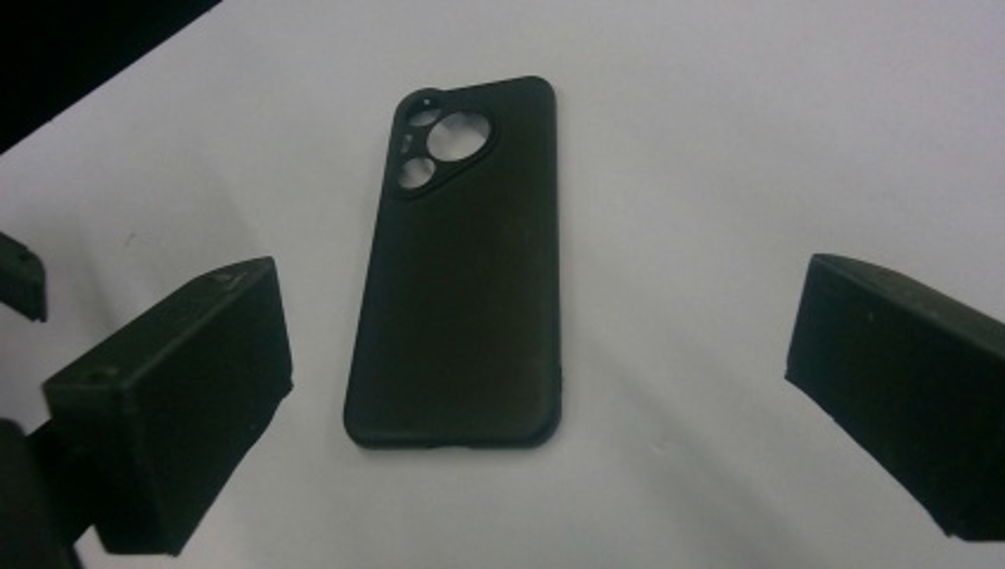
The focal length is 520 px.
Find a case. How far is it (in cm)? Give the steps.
Location: (461, 266)
Edges: (370, 261), (558, 261)
Span in the image = 558 − 370 = 188 px
Physical span ≈ 7.6 cm
Depth = focal length × physical span / span in the image = 520 × 7.6 / 188 = 21.0 cm
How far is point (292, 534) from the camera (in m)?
0.18
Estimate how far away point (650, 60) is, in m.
0.24
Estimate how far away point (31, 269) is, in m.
0.17
